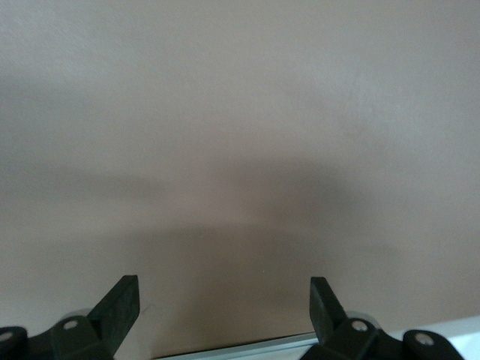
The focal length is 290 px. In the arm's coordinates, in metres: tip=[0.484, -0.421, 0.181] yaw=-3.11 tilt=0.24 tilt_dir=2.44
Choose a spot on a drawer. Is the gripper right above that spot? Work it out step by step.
Drawer: pixel (247, 346)
Going straight down, the gripper lands at: (205, 197)
Error right in the image ≈ 0.050 m
Error up in the image ≈ -0.225 m
Image right, in the arm's axes = (cos(yaw), sin(yaw)) = (cos(-3.11), sin(-3.11)) = (-1.000, -0.032)
Image up, in the arm's axes = (-sin(yaw), cos(yaw)) = (0.032, -1.000)
Move = error right · image right + error up · image up = 0.050 · (-1.000, -0.032) + (-0.225) · (0.032, -1.000) = (-0.057, 0.223) m
Goal = tip + move = (0.484, -0.421) + (-0.057, 0.223) = (0.427, -0.198) m
Distance to move = √((-0.057)² + 0.223²) = 0.230 m
Lined up (within 0.02 m)? 0.230 ≥ 0.02, so no
